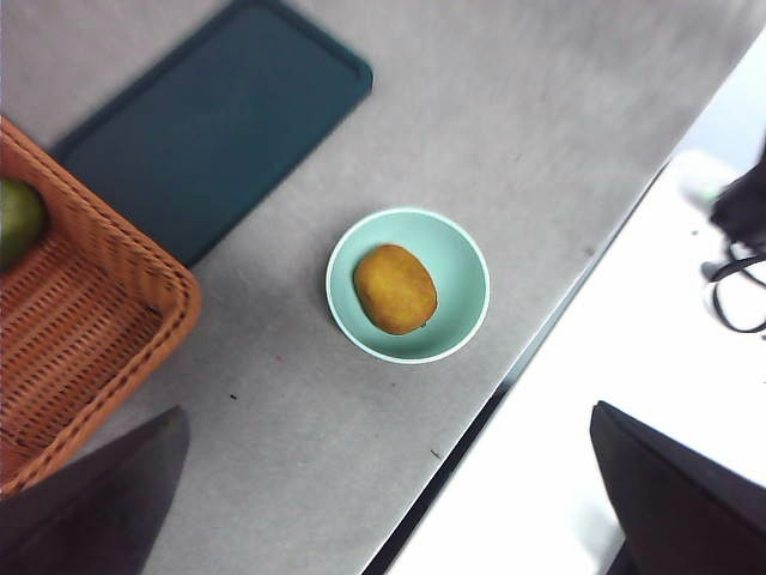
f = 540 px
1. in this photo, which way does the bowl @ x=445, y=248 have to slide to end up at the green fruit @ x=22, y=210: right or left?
left
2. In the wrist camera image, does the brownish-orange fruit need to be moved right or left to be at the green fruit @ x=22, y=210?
left
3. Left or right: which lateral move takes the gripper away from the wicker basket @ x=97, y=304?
right
